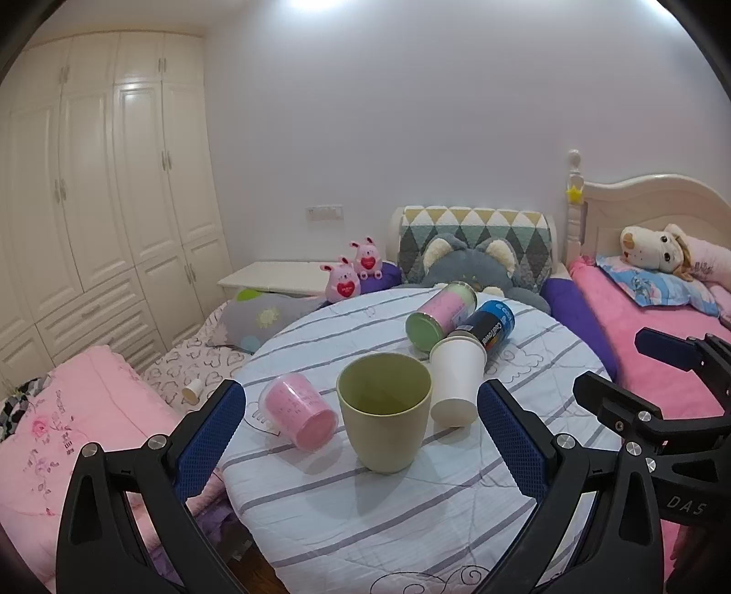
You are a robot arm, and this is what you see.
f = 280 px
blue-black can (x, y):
(486,329)
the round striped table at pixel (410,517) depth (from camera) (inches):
7.3
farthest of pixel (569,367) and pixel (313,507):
pixel (569,367)
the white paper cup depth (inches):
10.6
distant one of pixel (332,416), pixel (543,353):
pixel (543,353)
